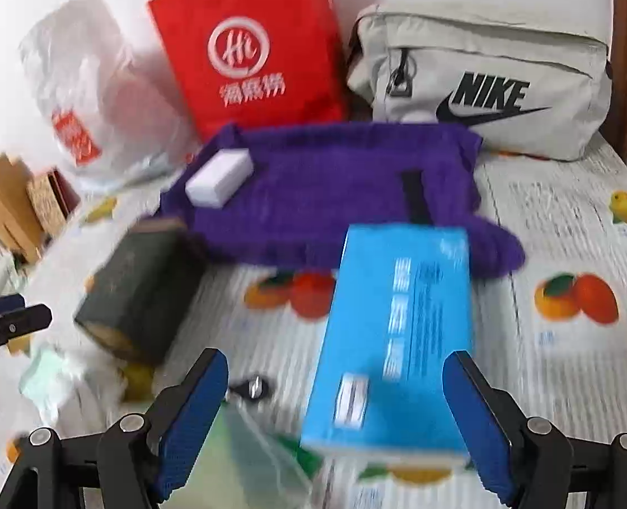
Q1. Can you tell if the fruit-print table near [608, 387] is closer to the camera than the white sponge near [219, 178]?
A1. Yes.

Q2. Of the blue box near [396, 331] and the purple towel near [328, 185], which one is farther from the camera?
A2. purple towel

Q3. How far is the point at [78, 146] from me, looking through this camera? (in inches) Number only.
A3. 16.7

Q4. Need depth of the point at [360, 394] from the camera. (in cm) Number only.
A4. 16.3

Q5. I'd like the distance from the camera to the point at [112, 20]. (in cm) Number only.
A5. 35.1

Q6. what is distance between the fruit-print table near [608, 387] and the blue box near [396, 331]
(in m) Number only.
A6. 0.174

